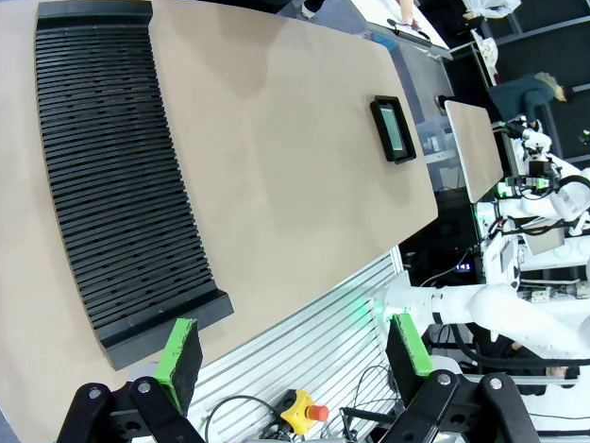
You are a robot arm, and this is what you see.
1. Quick one: depth of point (13,109)?
[1] 0.300 m
[2] 0.607 m
[3] 0.427 m
1
2. how far away is point (13,109) from point (145,428)
[1] 0.416 m
[2] 0.897 m
1
3. Checking: how far is point (479,124) from my camera right now?
[1] 2.181 m
[2] 1.403 m
[3] 3.390 m
1
4. Give the 3D distance separating point (188,118) and point (479,124).
[1] 2.327 m
[2] 0.848 m
[3] 1.405 m
1
5. Which is closer: point (145,428), point (428,131)?
[1] point (428,131)
[2] point (145,428)
2
6. Which sits in front relative to the camera, point (188,118) or point (366,284)?
[1] point (366,284)
[2] point (188,118)
2
7. How far back from the lens is point (33,41)?
[1] 0.316 m
[2] 0.166 m
1
